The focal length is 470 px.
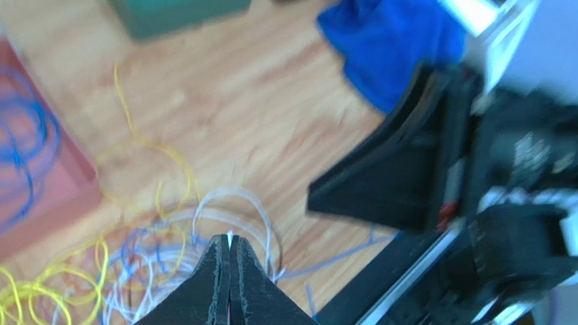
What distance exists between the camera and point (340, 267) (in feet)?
1.731

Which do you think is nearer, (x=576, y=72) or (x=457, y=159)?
(x=457, y=159)

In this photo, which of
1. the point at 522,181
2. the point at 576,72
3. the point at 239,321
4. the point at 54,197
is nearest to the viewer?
the point at 239,321

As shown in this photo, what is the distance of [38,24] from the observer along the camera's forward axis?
565 millimetres

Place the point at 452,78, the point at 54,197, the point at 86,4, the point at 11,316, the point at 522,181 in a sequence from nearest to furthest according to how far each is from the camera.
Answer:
the point at 452,78
the point at 522,181
the point at 11,316
the point at 54,197
the point at 86,4

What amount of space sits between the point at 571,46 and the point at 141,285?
601 mm

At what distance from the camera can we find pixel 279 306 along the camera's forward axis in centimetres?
8.8

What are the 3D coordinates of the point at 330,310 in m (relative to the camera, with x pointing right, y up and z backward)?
(0.043, -0.158, -0.504)

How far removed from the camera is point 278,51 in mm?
652

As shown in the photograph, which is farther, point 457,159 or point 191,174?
point 191,174

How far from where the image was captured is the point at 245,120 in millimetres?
584

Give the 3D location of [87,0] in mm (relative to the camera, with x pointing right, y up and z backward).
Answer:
(-266, 214, -603)

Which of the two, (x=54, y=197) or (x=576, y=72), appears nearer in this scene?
(x=54, y=197)

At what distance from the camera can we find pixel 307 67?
653mm

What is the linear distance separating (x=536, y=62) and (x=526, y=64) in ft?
0.044

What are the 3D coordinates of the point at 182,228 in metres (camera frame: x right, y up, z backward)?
(-0.115, -0.071, -0.494)

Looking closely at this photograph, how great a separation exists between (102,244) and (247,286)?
0.412 m

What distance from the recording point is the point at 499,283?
1.475 feet

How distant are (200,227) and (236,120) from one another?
0.148m

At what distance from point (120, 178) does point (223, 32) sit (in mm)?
256

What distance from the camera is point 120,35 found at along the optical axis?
593 millimetres

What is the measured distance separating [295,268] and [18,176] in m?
0.312

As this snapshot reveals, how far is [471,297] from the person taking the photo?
0.511 meters
